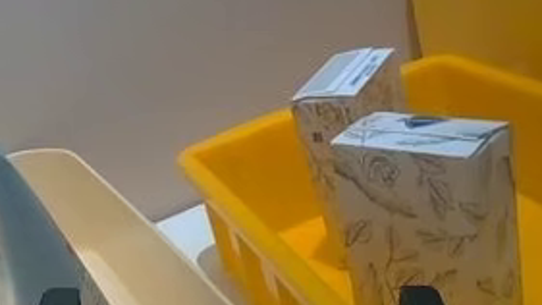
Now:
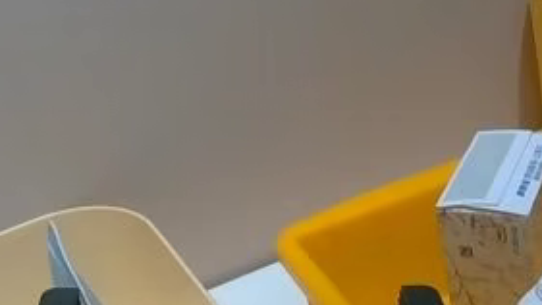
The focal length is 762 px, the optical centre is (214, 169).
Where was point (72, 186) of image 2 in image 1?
[12, 135]
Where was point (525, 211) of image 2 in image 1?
[353, 93]
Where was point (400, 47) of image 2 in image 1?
[291, 12]
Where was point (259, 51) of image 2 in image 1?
[167, 16]
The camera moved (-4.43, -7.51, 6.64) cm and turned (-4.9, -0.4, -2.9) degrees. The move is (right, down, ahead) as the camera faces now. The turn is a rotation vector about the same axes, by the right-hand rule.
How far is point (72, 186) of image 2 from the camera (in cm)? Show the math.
Match in image 1: (12, 135)
Lens distortion: small
Without the rotation = (12, 135) rotated by (4.9, 0.4, 2.9) degrees = (20, 59)
Disparity in y = 59 - 186 = -127 px
Pixels from centre = 59 - 169 = -110 px
Depth = (focal length · move down - pixels from centre · move ahead) / disparity = (762 · (-7.51) - (-110) · 6.64) / (-127) = (-5722.62 - (-730.4)) / (-127) = -4992.22 / (-127) = 39.3 cm
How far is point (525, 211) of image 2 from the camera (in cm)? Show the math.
Match in image 1: (353, 93)
Lens distortion: small
Without the rotation = (353, 93) rotated by (4.9, 0.4, 2.9) degrees = (366, 34)
Disparity in y = 34 - 211 = -177 px
Pixels from centre = 34 - 169 = -135 px
Depth = (focal length · move down - pixels from centre · move ahead) / disparity = (762 · (-7.51) - (-135) · 6.64) / (-177) = (-5722.62 - (-896.4)) / (-177) = -4826.22 / (-177) = 27.3 cm
